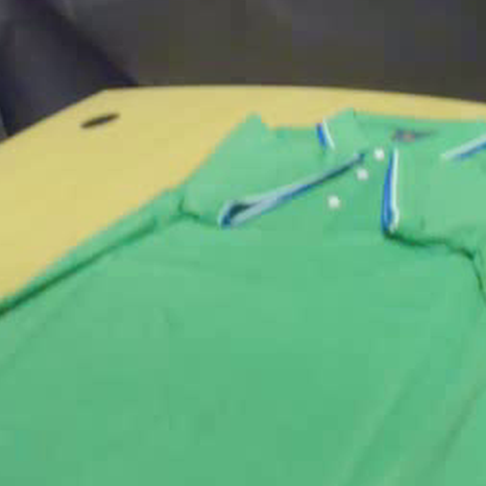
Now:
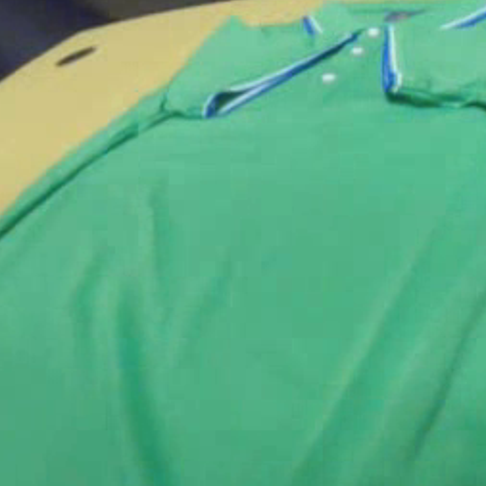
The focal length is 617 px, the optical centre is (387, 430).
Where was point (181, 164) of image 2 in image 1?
[192, 271]
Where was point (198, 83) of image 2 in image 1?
[215, 188]
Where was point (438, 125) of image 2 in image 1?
[424, 268]
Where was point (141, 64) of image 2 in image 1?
[162, 143]
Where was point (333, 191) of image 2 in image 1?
[326, 322]
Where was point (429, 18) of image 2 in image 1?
[432, 143]
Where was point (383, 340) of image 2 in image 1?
[356, 471]
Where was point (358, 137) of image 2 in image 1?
[352, 270]
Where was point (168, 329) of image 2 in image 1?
[171, 434]
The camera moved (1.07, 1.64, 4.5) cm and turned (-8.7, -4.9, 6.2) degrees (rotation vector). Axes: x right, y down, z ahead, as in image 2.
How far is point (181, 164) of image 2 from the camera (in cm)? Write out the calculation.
In image 1: (192, 271)
Lens distortion: too large to triangulate
Depth by eye ≈ 31.4 cm
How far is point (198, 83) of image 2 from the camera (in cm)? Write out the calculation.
In image 1: (215, 188)
Lens distortion: too large to triangulate
Depth by eye ≈ 37.2 cm
